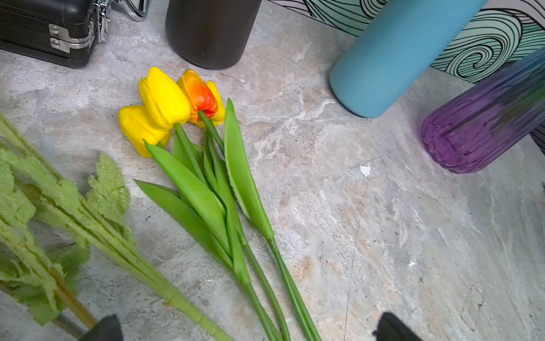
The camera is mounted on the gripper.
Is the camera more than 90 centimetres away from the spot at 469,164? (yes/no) no
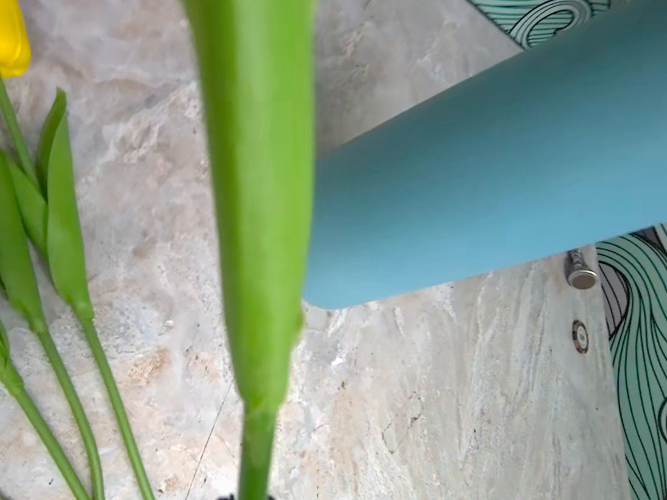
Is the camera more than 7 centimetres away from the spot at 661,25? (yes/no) yes
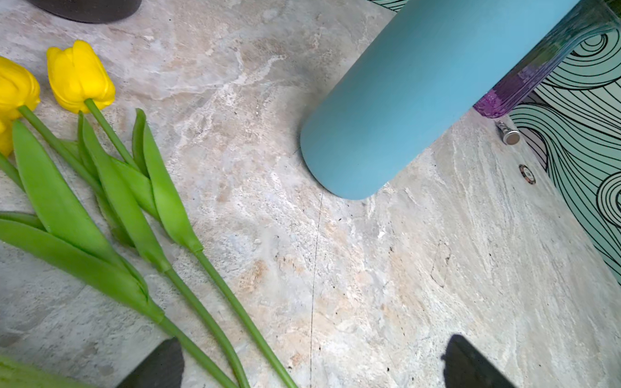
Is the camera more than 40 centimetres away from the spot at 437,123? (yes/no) no
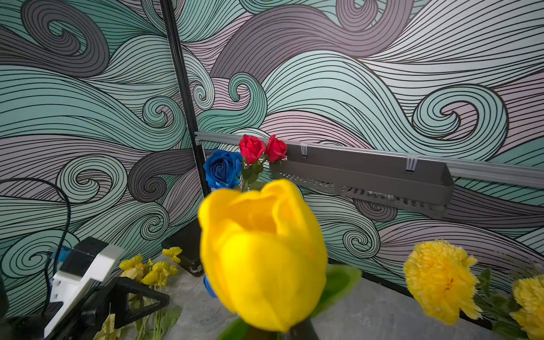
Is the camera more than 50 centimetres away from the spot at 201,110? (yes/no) yes
